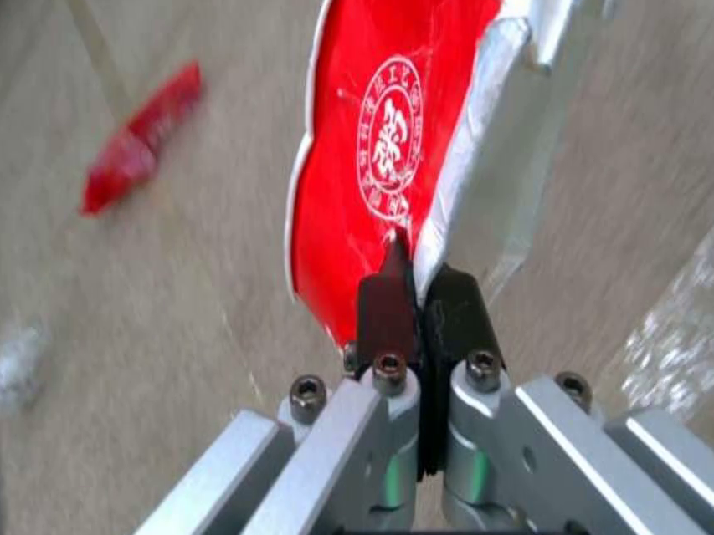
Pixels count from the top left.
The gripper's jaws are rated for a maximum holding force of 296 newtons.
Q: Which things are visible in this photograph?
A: A gripper, a red wrapper with a white emblem, a smaller red item, and pieces of clear or silvery material on a greyish-brown surface are visible.
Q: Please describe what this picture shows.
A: A grey mechanical gripper with black fingertips holds a red and silver wrapper above a greyish-brown surface on which other pieces of wrapping lie.
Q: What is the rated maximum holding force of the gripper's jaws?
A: 296 newtons
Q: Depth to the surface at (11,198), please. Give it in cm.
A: 87.6 centimetres, roughly.
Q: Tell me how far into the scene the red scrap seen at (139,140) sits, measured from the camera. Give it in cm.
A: Depth: 54.9 centimetres.
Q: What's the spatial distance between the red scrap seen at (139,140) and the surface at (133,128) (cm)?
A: roughly 1.6 centimetres
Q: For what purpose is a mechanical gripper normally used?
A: It is normally used to grasp, hold and move objects.
